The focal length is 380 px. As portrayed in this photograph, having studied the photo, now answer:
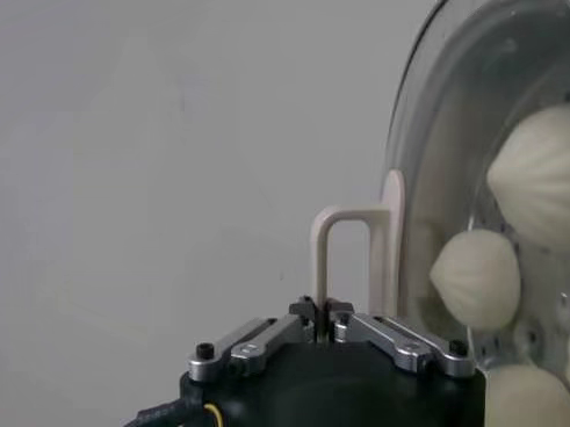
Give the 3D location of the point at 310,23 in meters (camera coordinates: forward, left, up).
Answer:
(0.493, -0.033, 0.245)

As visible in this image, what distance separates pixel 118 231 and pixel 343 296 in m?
0.31

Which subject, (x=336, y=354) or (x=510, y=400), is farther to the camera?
(x=510, y=400)

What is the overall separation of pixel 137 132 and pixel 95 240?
15.4 cm

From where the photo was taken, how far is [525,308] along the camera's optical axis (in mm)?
264

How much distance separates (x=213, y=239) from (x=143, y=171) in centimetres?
12.7

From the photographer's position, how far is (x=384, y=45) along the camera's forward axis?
49.5 cm

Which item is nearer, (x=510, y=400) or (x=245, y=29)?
(x=510, y=400)

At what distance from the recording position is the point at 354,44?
0.49m

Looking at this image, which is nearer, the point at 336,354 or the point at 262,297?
the point at 336,354

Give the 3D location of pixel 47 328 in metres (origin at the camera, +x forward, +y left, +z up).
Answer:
(0.525, 0.323, -0.157)

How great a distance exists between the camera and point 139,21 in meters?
0.49

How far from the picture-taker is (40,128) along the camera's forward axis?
0.50 meters

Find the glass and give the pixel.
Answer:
(447, 139)

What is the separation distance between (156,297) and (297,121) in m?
0.30

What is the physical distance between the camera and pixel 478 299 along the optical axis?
0.862 ft

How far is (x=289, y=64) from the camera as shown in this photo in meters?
0.50

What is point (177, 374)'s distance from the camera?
20.88 inches
